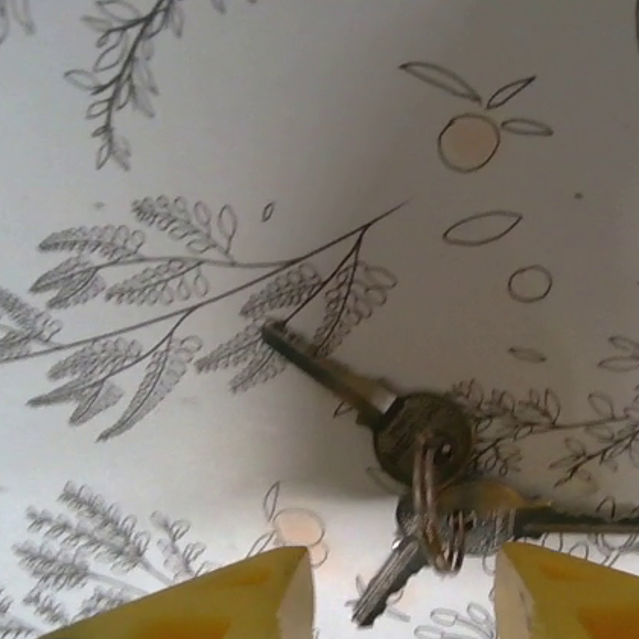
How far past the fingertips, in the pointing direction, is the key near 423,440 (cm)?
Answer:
1.5 centimeters
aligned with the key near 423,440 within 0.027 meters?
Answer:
Yes
